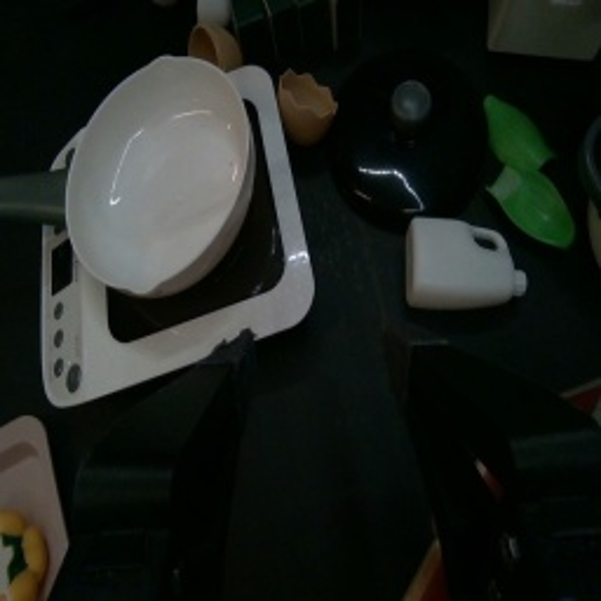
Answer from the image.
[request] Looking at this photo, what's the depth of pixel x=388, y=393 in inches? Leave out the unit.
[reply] 9.5
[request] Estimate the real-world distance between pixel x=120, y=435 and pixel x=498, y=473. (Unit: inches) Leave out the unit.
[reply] 3.2
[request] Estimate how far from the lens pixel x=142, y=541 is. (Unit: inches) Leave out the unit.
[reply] 2.7
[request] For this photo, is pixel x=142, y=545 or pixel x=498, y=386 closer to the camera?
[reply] pixel x=142, y=545
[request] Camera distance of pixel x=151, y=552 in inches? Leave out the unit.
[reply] 2.7
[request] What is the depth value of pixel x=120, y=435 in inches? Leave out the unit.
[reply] 3.1
